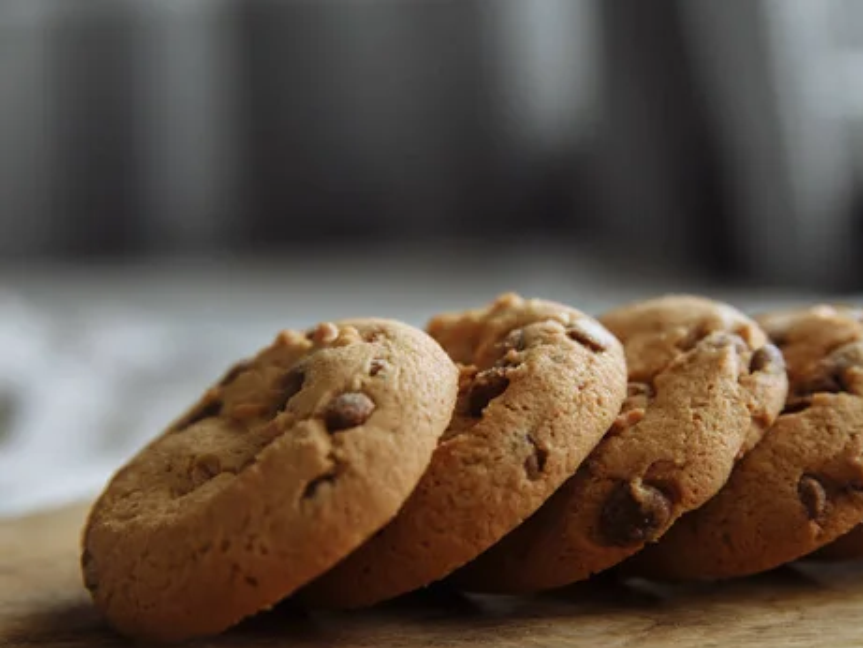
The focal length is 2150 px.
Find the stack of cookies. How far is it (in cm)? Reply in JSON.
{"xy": [599, 452], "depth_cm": 30.2}
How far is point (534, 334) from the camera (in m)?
0.309
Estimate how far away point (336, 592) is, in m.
0.298
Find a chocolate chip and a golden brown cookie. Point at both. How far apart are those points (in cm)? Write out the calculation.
Chocolate chip: at (635, 514), depth ≈ 29.5 cm
Golden brown cookie: at (266, 478), depth ≈ 28.3 cm
Gap in the image plane ≈ 4.9 cm
Depth gap = 29.5 - 28.3 = 1.2 cm
Straight-line distance = sqrt(gap in the image plane^2 + depth gap^2) = sqrt(4.9^2 + 1.2^2) = 5.0 cm
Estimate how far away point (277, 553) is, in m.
0.279
